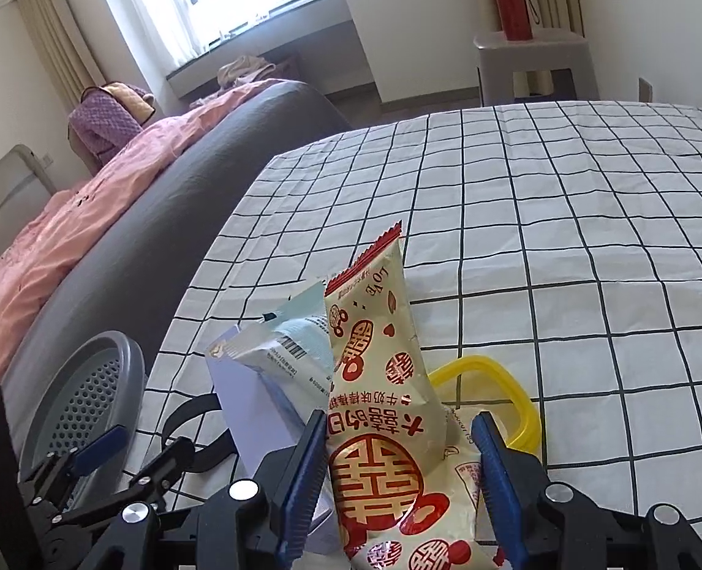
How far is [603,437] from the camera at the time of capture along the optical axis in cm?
14.6

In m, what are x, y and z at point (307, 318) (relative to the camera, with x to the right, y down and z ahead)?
(-0.025, 0.019, 0.219)

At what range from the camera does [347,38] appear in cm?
199.7

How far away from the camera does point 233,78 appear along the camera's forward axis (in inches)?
78.04

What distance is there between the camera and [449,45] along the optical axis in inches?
60.80

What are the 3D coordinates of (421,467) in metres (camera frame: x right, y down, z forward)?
(0.019, 0.050, 0.094)

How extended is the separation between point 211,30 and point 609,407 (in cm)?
314.8

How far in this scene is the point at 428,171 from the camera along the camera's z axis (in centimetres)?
38.5

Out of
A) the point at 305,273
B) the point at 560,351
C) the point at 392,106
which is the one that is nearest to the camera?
the point at 560,351

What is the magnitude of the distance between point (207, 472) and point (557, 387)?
0.756 ft

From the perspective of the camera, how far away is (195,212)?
690 millimetres

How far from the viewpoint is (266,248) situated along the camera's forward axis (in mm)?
386

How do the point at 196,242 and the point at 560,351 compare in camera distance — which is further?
the point at 196,242

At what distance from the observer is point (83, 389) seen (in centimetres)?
40.8

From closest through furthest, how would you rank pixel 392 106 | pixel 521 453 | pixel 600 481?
1. pixel 521 453
2. pixel 600 481
3. pixel 392 106

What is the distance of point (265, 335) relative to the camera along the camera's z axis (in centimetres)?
20.9

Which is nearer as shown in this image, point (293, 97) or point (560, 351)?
point (560, 351)

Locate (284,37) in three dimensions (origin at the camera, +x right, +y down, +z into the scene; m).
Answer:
(-0.447, -1.494, 1.891)

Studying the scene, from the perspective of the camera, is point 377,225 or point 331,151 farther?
point 331,151

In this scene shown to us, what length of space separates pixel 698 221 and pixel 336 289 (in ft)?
0.991

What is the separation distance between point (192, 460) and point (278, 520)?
0.541ft

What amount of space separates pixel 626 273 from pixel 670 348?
61 mm

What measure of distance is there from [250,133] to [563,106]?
69.9 centimetres
